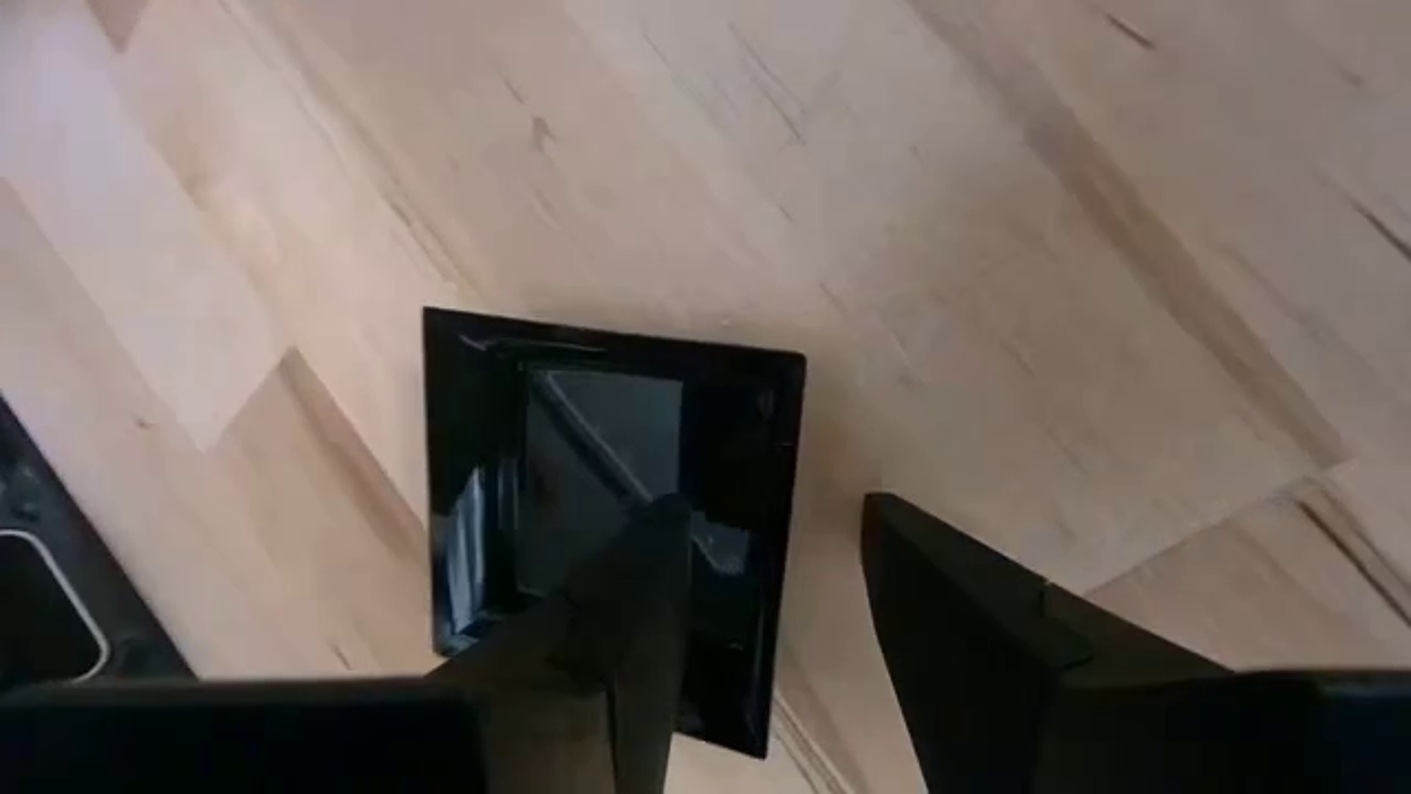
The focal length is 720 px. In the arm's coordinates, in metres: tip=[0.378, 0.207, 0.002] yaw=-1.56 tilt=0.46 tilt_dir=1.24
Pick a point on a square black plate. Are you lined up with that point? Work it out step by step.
Square black plate: at (596, 497)
Where the gripper would land: (788, 519)
Gap right in the image ≈ -0.029 m
Gap up in the image ≈ 0.002 m
Image right, in the arm's axes = (cos(yaw), sin(yaw)) = (cos(-1.56), sin(-1.56)) = (0.011, -1.000)
Image up, in the arm's axes = (-sin(yaw), cos(yaw)) = (1.000, 0.011)
Move = gap right × image right + gap up × image up = -0.029 × (0.011, -1.000) + 0.002 × (1.000, 0.011) = (0.002, 0.029) m
Target = tip + move = (0.378, 0.207) + (0.002, 0.029) = (0.380, 0.236) m
Length of the move = √(0.002² + 0.029²) = 0.029 m
Lined up (within 0.02 m)? 0.029 ≥ 0.02, so no
